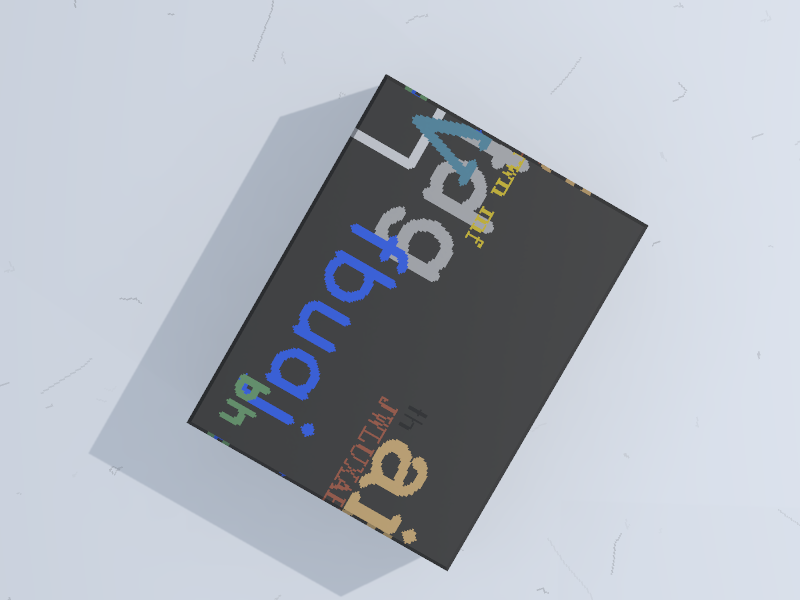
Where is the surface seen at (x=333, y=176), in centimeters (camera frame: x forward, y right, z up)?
(36.9, -1.4, 2.5)

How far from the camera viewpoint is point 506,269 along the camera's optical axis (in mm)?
370

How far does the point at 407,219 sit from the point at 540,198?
0.027 m

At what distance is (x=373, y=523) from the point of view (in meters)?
0.373

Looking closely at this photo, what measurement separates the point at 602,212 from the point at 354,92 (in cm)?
6.5

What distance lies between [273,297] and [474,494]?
0.190ft

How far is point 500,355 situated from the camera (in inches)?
14.62

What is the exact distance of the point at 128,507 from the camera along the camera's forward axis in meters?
0.402

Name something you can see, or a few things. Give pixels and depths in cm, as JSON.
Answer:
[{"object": "box", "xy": [417, 323], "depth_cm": 37.1}]

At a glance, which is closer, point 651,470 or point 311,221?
point 311,221

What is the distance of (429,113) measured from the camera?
1.210ft

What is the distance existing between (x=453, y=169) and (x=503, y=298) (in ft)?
0.093

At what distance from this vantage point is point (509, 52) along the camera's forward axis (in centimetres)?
39.7

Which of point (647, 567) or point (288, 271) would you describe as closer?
point (288, 271)

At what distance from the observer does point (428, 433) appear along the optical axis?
1.221 feet

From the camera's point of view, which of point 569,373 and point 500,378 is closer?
point 500,378

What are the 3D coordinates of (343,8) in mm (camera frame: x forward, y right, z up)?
(396, -12, 64)

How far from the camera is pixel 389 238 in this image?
0.370 metres
